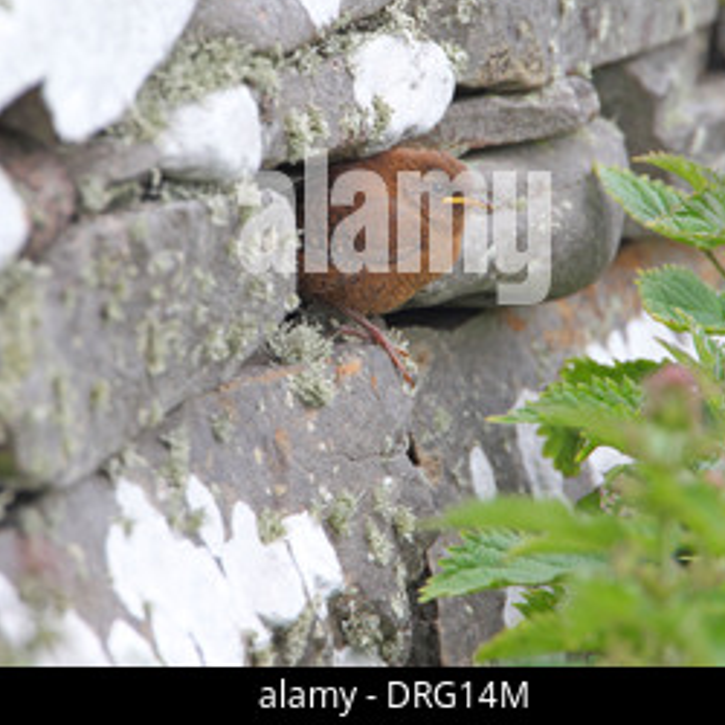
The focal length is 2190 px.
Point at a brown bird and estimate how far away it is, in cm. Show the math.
Location: (387, 250)
Edges: (332, 305), (448, 155)
Apparent span = sqrt((448 - 332)**2 + (305 - 155)**2) = 190 px
True span ~ 7.5 cm
Distance = focal length * true span / apparent span = 2190 * 7.5 / 190 = 86.4 cm
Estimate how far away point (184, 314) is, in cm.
71.6
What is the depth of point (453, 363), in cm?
95.3
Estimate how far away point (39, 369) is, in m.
0.646
